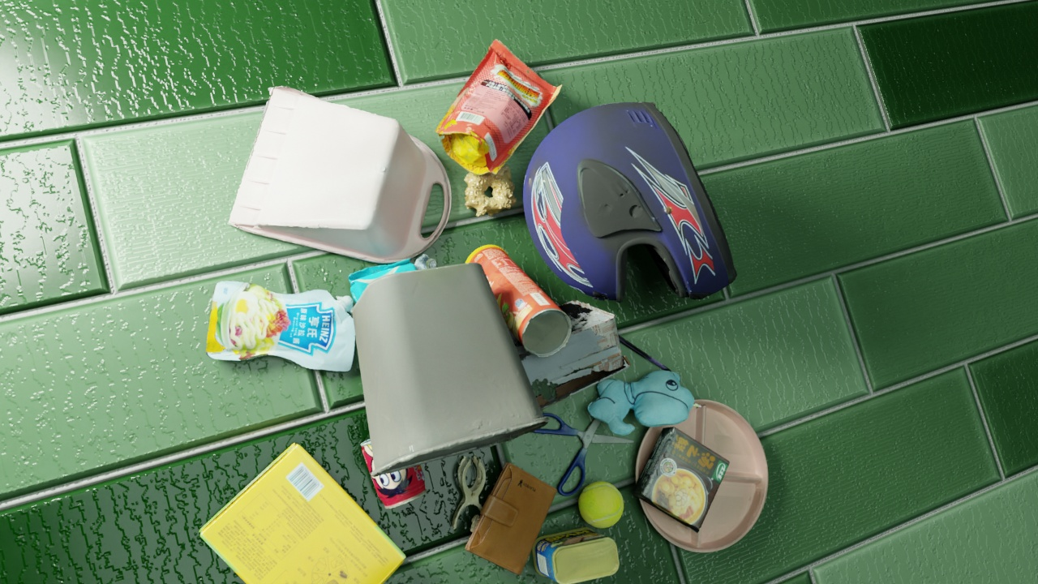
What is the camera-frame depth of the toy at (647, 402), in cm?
111.9
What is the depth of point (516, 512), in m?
1.03
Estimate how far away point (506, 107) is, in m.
1.07
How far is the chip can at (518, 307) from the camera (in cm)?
101.5
